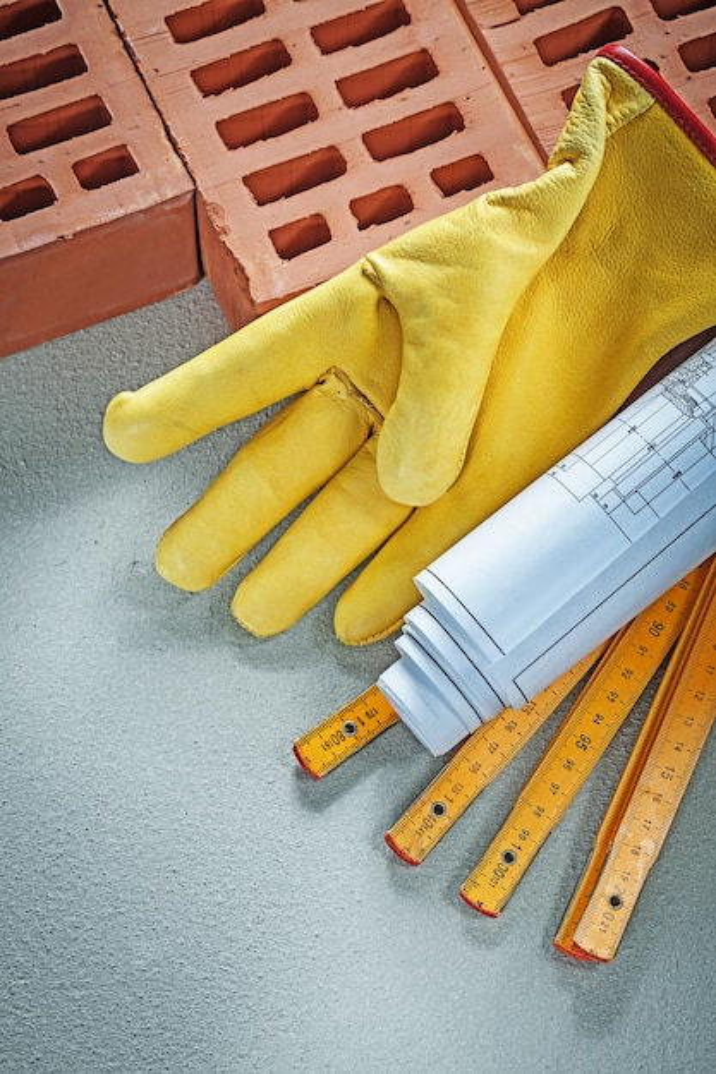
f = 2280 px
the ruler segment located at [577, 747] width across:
1.7 centimetres.
